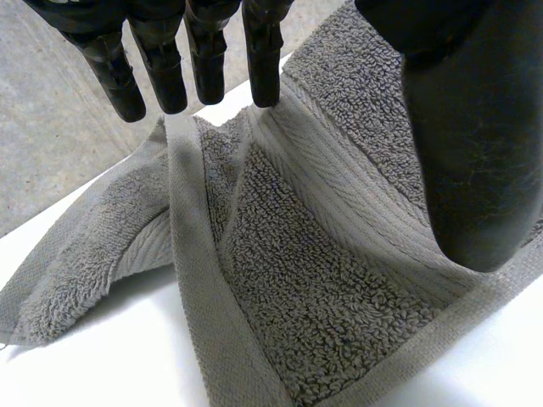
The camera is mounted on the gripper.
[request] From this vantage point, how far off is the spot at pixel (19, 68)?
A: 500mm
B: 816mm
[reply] A
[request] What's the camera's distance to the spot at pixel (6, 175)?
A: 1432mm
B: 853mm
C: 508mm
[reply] C
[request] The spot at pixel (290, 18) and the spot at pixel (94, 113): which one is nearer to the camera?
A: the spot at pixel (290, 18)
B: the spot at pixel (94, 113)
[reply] B
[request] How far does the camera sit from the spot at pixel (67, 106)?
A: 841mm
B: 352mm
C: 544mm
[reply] C
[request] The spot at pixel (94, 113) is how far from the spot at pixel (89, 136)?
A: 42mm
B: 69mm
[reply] A
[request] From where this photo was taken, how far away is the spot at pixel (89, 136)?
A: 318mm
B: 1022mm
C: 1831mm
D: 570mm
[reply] D
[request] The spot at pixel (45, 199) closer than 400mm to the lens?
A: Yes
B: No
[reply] B
